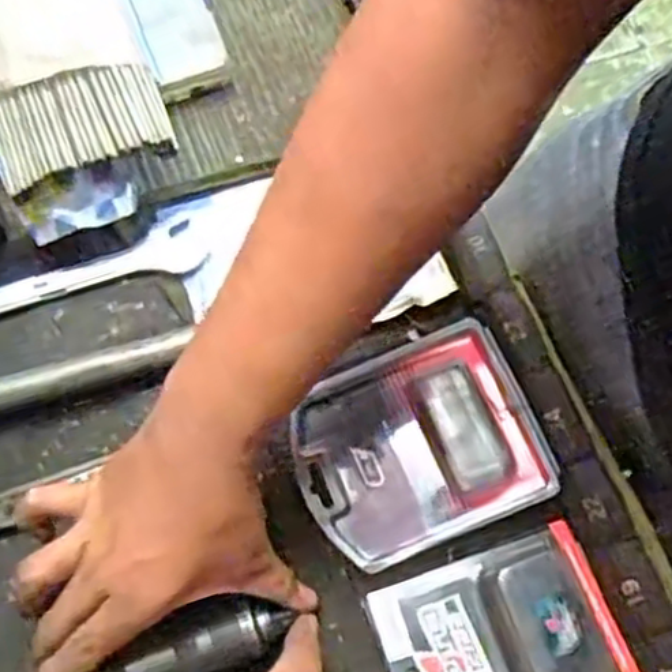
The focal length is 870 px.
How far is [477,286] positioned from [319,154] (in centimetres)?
22.5

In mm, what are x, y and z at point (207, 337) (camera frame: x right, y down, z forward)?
(-59, 1, 399)

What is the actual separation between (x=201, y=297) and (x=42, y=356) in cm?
10.5

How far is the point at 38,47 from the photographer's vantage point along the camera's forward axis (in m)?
0.52

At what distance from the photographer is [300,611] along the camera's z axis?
1.559 feet

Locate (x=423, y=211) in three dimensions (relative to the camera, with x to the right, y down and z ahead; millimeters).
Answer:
(36, -51, 363)

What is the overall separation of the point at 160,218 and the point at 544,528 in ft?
1.02

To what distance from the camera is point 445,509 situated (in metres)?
0.50

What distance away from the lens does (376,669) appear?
0.49m

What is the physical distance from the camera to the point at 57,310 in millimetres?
543

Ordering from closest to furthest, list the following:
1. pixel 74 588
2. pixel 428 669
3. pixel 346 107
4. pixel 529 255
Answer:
pixel 346 107
pixel 74 588
pixel 428 669
pixel 529 255

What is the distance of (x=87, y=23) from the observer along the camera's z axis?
1.747ft

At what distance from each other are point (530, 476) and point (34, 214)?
33.1 cm

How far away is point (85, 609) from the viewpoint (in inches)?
16.97

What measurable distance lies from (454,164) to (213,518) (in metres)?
0.20

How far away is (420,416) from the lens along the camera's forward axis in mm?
516

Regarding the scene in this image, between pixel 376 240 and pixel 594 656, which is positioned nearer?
pixel 376 240

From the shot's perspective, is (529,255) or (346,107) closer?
(346,107)

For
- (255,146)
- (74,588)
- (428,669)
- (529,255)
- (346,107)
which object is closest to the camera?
(346,107)

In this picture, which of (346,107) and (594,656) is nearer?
(346,107)

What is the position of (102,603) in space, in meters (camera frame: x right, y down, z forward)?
(-0.116, 0.133, 0.426)

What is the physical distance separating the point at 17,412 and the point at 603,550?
1.155ft

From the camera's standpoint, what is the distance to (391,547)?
1.642ft
